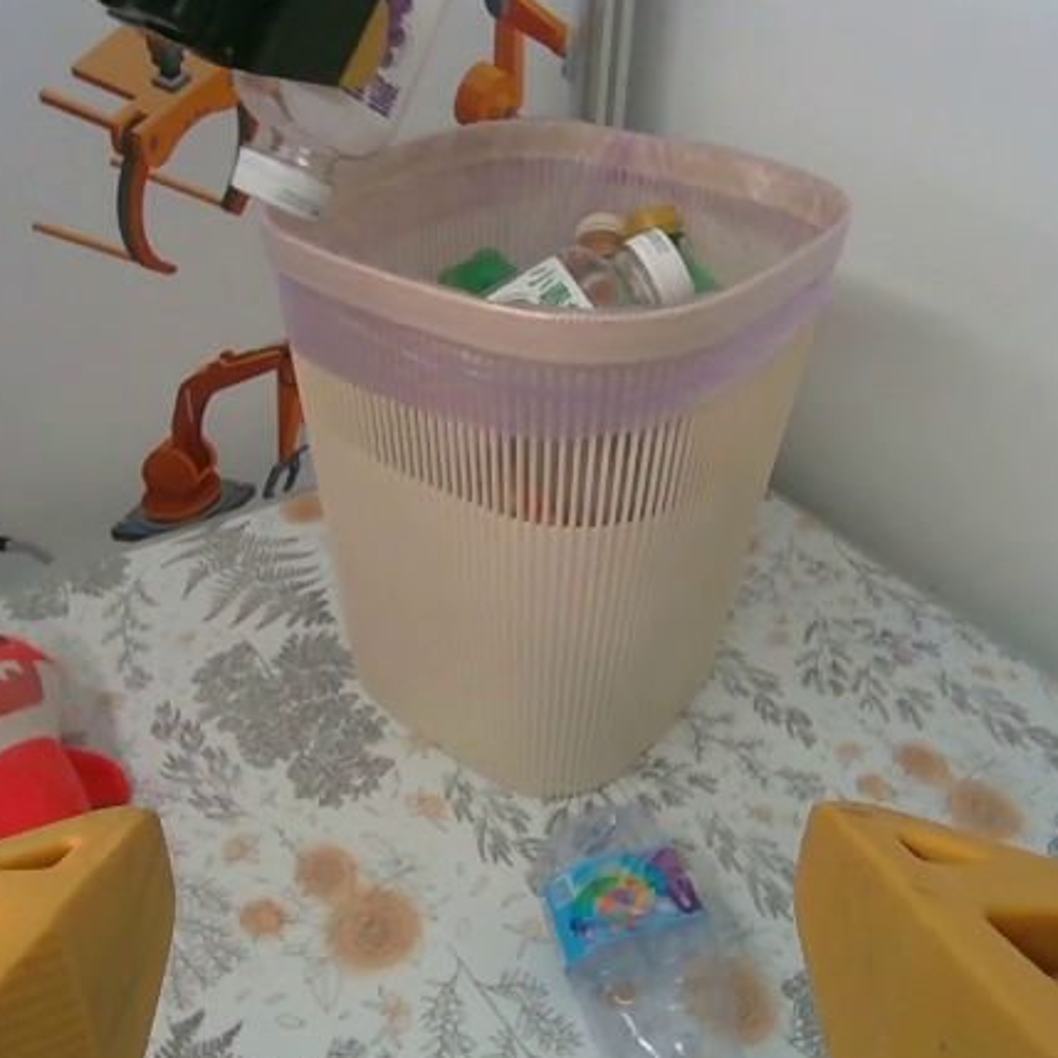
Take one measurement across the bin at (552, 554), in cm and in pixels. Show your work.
Real size ≈ 36.7 cm
Opposite edges: (408, 724), (585, 126)
Apparent size = √((585 - 408)² + (724 - 126)²) = 624 px
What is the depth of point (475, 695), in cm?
51.7
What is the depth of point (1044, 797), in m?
0.548
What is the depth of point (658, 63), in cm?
84.0
